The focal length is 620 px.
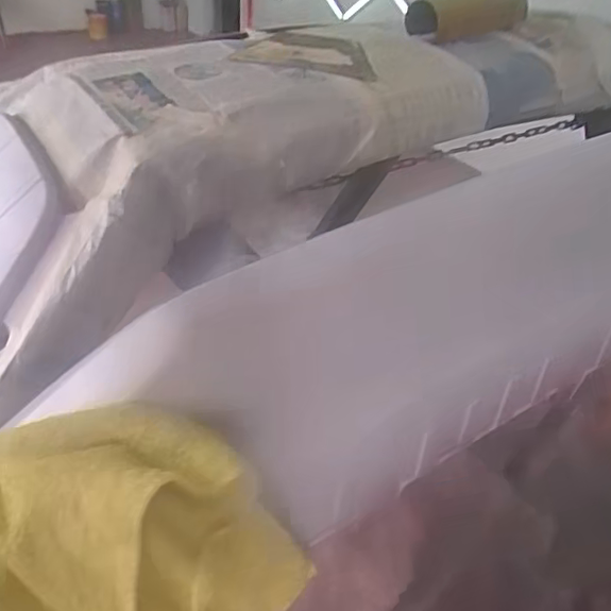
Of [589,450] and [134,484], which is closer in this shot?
[134,484]

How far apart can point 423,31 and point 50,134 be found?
417 mm

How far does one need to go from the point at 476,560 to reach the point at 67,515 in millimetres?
1214

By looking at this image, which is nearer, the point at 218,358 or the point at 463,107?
the point at 218,358

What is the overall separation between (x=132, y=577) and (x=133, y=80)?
0.412 m

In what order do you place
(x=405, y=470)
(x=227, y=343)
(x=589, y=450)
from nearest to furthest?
(x=227, y=343) → (x=405, y=470) → (x=589, y=450)

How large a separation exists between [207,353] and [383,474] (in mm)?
215

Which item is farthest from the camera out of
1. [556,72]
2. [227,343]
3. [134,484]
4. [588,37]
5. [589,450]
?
[589,450]

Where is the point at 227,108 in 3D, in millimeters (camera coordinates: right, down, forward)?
(-63, -159, 497)

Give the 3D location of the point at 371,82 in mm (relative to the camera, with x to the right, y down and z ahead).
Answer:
(60, -204, 565)

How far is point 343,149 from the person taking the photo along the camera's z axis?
537 millimetres

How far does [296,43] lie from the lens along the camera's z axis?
61.9cm

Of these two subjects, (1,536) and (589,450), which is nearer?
(1,536)

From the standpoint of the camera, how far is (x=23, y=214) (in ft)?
1.410

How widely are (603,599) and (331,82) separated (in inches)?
50.75

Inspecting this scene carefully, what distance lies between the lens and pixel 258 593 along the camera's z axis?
0.416 metres

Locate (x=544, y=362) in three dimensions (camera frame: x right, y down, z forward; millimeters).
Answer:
(213, 51, 563)

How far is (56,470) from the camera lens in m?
0.279

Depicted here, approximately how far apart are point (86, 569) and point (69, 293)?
19.5 centimetres

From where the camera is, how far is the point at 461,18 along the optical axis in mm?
663

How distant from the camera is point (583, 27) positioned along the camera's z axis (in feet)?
2.547

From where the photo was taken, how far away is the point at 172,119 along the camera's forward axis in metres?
0.489

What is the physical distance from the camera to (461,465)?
0.647 metres
